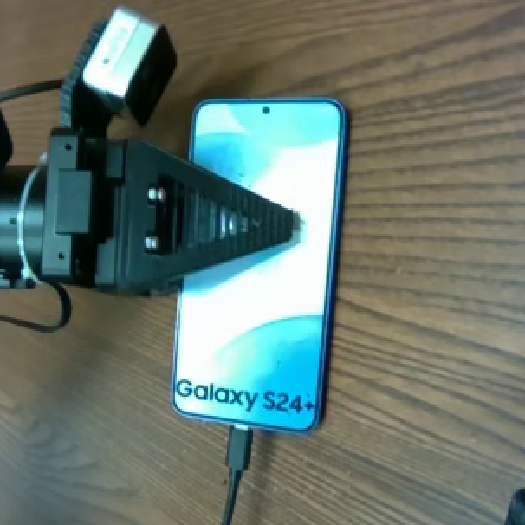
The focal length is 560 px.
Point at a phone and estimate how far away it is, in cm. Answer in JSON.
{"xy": [252, 337], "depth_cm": 28.3}
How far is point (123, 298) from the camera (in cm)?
39.0
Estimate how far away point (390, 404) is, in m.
0.25
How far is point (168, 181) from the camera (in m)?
0.25
